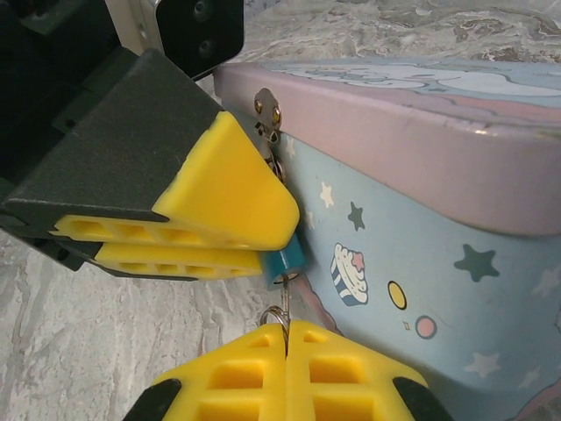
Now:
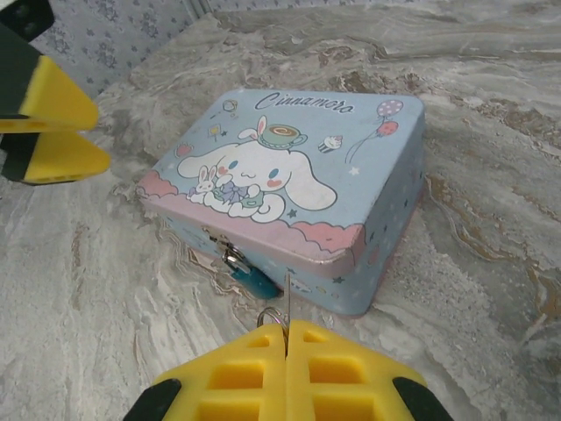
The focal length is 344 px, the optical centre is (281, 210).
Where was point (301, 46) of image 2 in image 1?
[429, 17]
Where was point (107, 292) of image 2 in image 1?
hidden
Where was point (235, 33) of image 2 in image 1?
[343, 3]
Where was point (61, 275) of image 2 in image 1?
hidden
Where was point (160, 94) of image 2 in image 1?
[253, 60]
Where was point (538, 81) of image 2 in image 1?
out of view
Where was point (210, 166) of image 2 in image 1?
hidden
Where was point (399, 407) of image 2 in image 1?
on the gripper
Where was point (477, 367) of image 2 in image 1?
out of view
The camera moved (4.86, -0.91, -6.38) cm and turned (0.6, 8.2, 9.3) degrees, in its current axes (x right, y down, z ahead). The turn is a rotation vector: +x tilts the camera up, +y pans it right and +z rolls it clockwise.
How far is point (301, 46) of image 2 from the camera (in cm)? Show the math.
In image 1: (429, 17)
Lens distortion: small
Without the rotation = (429, 17) rotated by (-0.6, -8.2, -9.3) degrees = (343, 13)
Parallax in x = 343 − 301 = 42 px
Pixels from centre = 343 − 281 = 62 px
Depth = (focal length × move right − pixels from centre × move ahead) ÷ parallax = (344 × 4.86 − 62 × (-6.38)) ÷ 42 = (1671.84 − (-395.56)) ÷ 42 = 2067.4 ÷ 42 = 49.2 cm
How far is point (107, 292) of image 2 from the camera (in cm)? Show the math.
In image 1: hidden, so can't triangulate
Depth by eye ≈ 30.1 cm
